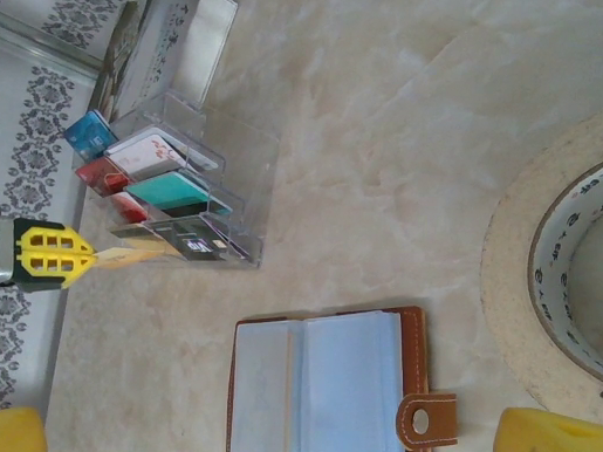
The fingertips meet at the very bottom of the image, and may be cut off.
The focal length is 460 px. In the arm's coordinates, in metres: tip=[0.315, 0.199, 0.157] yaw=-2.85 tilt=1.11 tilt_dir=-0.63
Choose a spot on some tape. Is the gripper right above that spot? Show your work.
Tape: pixel (532, 265)
Going straight down, the gripper lands at: (553, 426)
Offset right in the image ≈ 0.017 m (measured in the arm's xy plane; from this camera angle, the point appears left of the landing spot)
Offset up in the image ≈ 0.054 m
Image right, in the arm's axes = (cos(yaw), sin(yaw)) = (cos(-2.85), sin(-2.85)) = (-0.958, -0.287)
Image up, in the arm's axes = (-sin(yaw), cos(yaw)) = (0.287, -0.958)
Move = offset right × image right + offset up × image up = 0.017 × (-0.958, -0.287) + 0.054 × (0.287, -0.958) = (-0.001, -0.057) m
New position = tip + move = (0.315, 0.199) + (-0.001, -0.057) = (0.314, 0.142) m
Length of the move = √((-0.001)² + (-0.057)²) = 0.057 m
Lined up (within 0.02 m)? 0.057 ≥ 0.02, so no
